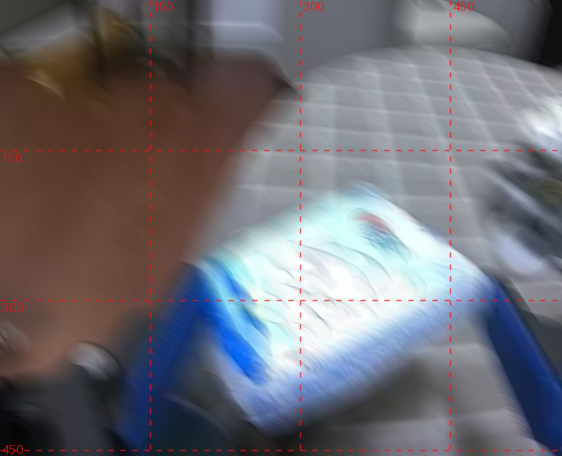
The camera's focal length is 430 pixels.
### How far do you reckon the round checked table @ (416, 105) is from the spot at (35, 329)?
Around 78.5 centimeters.

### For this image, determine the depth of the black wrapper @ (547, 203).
Around 19.0 centimeters.

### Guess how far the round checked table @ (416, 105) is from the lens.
Around 31.2 centimeters.

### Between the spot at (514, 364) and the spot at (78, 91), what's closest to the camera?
The spot at (514, 364).

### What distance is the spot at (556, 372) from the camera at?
Around 6.8 centimeters.

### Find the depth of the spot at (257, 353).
Around 10.1 centimeters.

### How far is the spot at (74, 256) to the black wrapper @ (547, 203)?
Around 89.9 centimeters.

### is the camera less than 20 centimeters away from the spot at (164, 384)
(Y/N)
Y.

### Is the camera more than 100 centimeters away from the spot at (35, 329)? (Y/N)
N.

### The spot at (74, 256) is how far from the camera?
Around 86.1 centimeters.

